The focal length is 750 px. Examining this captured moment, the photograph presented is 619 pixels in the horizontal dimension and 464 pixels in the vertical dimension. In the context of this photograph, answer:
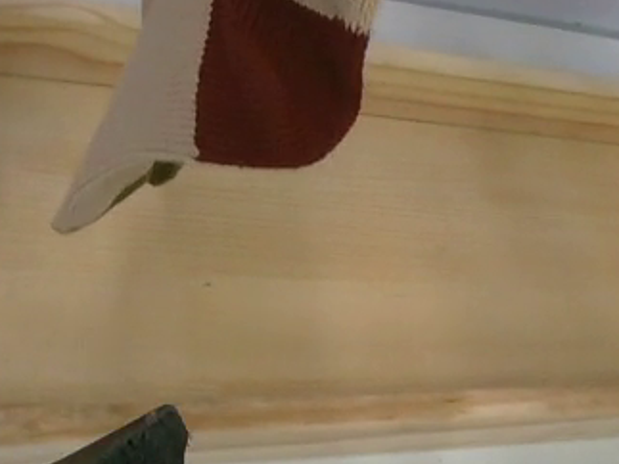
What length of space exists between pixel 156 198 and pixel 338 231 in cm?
10.2

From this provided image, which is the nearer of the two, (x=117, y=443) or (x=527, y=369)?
(x=117, y=443)

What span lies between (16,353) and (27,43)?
0.550ft

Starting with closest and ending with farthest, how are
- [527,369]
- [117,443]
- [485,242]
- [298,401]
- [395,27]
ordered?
[117,443], [298,401], [527,369], [485,242], [395,27]

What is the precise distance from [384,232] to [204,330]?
0.126 metres

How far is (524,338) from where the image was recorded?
43.4cm

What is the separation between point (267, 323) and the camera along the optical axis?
0.400 metres

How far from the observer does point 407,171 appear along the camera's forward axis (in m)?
0.481

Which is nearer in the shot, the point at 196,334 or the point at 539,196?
the point at 196,334

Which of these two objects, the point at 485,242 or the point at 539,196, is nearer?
the point at 485,242

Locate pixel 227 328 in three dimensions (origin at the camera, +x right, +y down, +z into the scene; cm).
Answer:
(-4.2, 5.0, 39.2)

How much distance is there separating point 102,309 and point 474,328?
0.202 m

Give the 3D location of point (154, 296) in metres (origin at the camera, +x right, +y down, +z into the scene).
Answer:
(-0.077, 0.033, 0.393)

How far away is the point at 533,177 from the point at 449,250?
98 millimetres

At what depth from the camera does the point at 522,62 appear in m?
0.581

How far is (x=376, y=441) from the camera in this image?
13.99 inches

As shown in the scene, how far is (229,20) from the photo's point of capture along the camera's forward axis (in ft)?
0.603

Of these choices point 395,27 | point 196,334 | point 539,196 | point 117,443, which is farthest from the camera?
point 395,27

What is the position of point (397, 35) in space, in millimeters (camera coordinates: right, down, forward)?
(65, -141, 560)

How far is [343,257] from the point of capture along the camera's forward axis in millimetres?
433

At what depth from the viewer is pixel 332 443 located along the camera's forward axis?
0.350m

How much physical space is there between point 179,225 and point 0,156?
0.095 m

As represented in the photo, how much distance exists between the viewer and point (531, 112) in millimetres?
508
